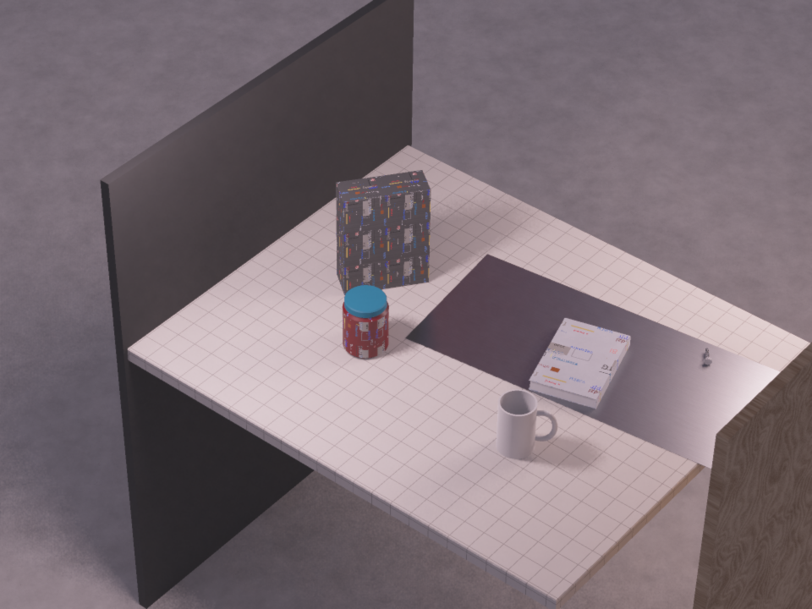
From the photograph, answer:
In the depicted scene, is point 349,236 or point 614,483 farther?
point 349,236

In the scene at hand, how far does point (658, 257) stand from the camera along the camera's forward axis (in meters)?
5.472

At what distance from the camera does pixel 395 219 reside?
4.219 meters

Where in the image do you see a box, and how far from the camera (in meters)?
(383, 231), 4.229 meters

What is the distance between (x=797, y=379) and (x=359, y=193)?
1077mm

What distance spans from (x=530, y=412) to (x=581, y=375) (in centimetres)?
21.9

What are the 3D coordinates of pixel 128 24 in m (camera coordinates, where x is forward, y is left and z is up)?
(6.190, 0.732, 0.739)

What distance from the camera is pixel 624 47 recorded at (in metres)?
6.134

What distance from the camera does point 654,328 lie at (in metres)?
4.242

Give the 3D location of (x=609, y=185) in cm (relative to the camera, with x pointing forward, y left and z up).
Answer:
(568.1, -49.3, 28.8)

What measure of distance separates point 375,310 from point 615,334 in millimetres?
440

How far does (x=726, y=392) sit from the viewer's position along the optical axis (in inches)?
161.90

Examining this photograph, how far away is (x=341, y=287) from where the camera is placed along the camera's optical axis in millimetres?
4322

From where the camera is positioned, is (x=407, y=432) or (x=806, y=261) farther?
(x=806, y=261)

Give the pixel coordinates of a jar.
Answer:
(365, 321)

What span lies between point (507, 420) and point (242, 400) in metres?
0.481

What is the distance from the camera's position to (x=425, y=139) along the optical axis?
19.085ft

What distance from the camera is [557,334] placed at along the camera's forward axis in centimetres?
419.2

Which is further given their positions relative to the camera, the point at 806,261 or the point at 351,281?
the point at 806,261
